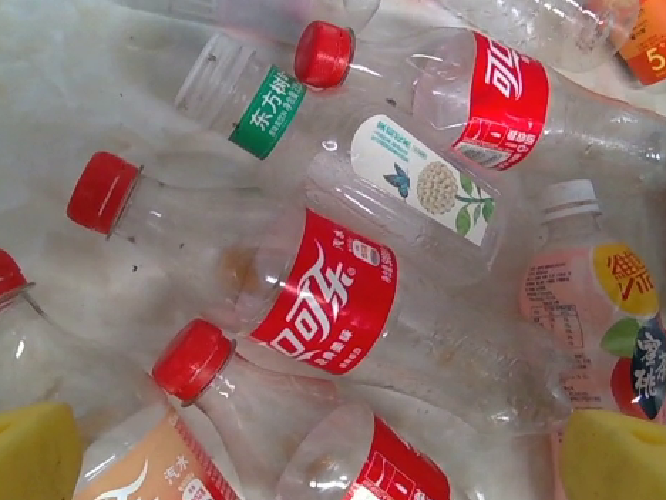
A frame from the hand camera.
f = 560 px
> Would the pink bottle at (596, 312) sit on the left once the photo is rotated through 180 degrees?
yes
> The pink bottle at (596, 312) would end up on which side, left or right, if the picture were turned through 360°?
right
